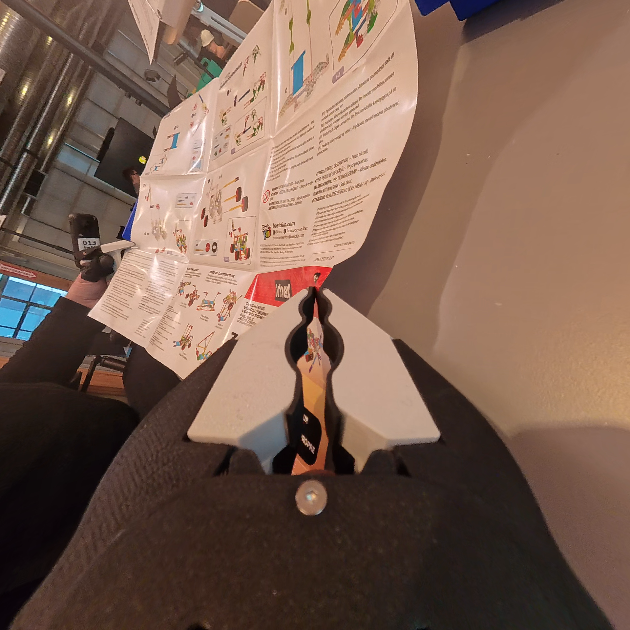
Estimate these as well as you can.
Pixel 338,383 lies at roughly 8 centimetres from the camera.
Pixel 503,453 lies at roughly 6 centimetres from the camera.
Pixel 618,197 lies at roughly 10 centimetres from the camera.
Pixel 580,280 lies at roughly 10 centimetres from the camera.
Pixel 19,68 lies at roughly 335 centimetres from the camera.
